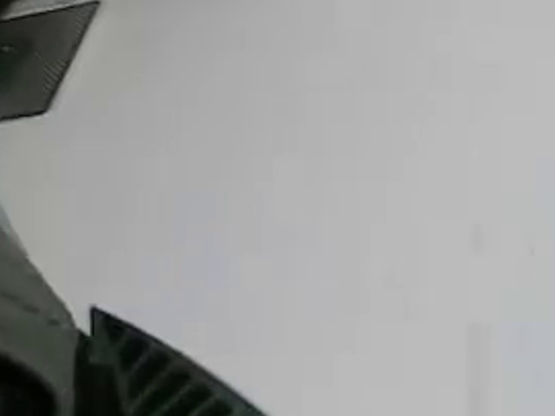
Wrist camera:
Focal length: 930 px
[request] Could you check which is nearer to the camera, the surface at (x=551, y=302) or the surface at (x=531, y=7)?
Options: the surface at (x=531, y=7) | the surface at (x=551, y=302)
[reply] the surface at (x=551, y=302)
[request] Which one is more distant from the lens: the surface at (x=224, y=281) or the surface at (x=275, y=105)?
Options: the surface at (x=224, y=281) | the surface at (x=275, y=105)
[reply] the surface at (x=275, y=105)
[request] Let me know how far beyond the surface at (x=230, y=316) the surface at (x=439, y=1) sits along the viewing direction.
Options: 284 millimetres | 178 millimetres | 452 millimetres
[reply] 178 millimetres
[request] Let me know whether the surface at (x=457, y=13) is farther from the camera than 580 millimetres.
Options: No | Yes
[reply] Yes
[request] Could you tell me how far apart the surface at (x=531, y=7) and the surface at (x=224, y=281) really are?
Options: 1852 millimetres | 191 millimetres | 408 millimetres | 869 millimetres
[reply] 408 millimetres
